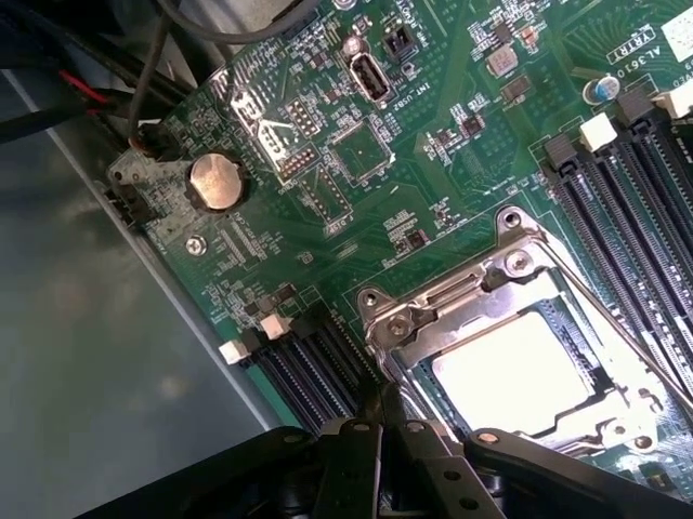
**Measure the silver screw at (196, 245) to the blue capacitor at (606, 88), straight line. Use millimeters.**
146

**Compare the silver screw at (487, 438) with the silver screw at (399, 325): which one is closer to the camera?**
silver screw at (487, 438)

